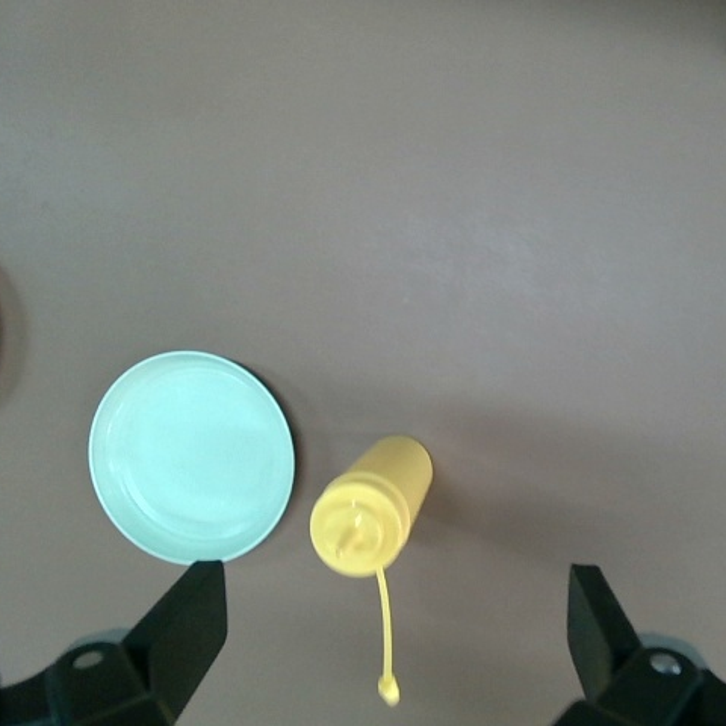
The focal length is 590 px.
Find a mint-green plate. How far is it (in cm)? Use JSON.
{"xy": [189, 446], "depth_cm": 55.1}
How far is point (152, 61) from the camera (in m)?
0.54
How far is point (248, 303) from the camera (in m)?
0.55
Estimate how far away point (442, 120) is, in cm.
51.7
